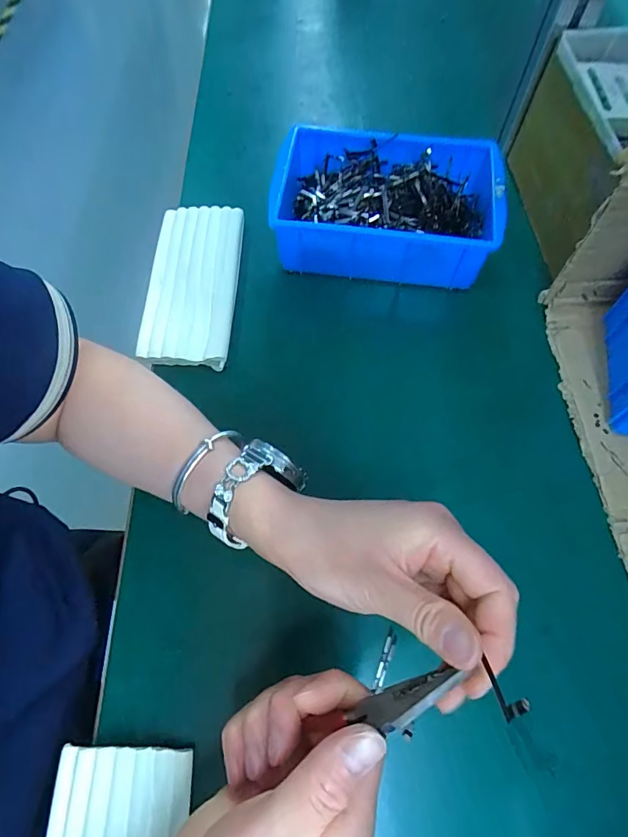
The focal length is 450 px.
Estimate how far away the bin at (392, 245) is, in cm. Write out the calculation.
Endpoints: (268, 198), (507, 216)
Physical size ≈ 22.6 cm
Size in the image = sqrt((507 - 268)^2 + (216 - 198)^2) = 240 px
Distance = focal length * physical size / size in the image = 450 * 22.6 / 240 = 42.4 cm
